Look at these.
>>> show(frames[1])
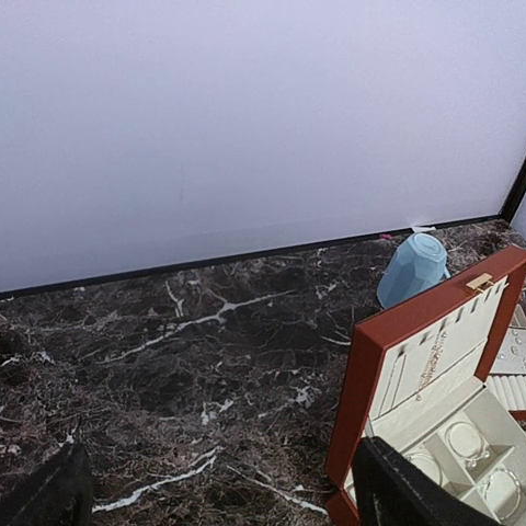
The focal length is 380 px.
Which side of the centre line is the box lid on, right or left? Right
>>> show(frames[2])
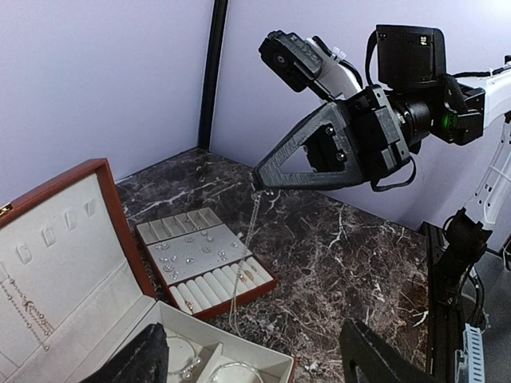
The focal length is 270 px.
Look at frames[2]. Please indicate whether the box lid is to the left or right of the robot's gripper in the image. Left
